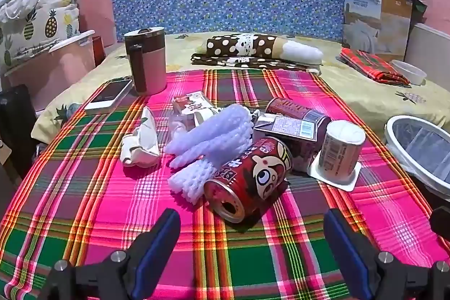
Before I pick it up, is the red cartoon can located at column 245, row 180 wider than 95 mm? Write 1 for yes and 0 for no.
0
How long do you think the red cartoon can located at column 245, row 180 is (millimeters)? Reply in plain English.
Roughly 96 mm.
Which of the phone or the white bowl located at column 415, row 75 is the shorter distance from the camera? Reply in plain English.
Should be the phone.
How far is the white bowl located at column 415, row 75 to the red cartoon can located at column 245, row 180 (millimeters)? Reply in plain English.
They're about 1256 mm apart.
